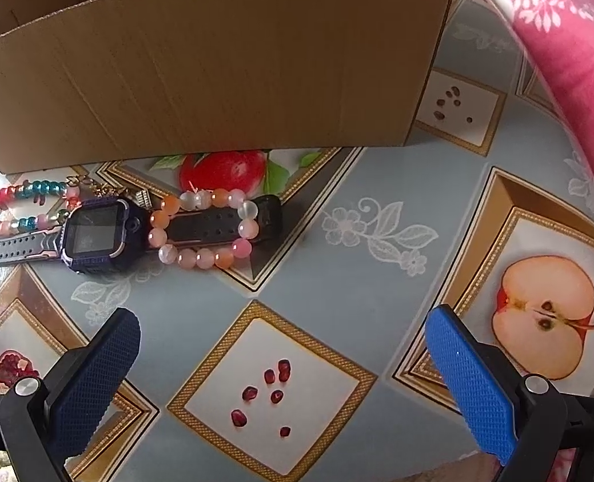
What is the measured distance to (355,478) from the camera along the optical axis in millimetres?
119

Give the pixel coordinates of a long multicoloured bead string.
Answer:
(18, 205)

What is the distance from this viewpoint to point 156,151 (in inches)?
6.99

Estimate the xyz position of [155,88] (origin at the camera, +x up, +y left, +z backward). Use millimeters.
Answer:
(66, 62, -135)

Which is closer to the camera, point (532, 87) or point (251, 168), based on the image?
point (251, 168)

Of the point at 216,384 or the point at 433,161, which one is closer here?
the point at 216,384

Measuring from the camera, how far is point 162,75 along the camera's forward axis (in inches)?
5.04

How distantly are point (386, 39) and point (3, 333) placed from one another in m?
0.24

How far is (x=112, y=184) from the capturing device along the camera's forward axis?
17.8cm

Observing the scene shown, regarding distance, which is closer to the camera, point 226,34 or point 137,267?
point 226,34

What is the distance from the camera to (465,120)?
0.19 meters

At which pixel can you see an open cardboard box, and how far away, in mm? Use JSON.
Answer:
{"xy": [195, 68], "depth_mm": 127}

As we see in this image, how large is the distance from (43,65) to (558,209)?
27.3 cm

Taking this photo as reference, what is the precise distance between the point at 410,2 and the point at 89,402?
0.523ft

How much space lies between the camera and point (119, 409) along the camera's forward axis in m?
0.13

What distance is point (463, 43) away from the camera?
226 mm

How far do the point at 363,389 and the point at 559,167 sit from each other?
17.7 centimetres

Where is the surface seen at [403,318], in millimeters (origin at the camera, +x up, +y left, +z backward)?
(-35, -47, -149)

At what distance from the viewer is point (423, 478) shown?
0.383 ft

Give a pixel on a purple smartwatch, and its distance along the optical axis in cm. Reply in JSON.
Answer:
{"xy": [98, 234], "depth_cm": 15.2}
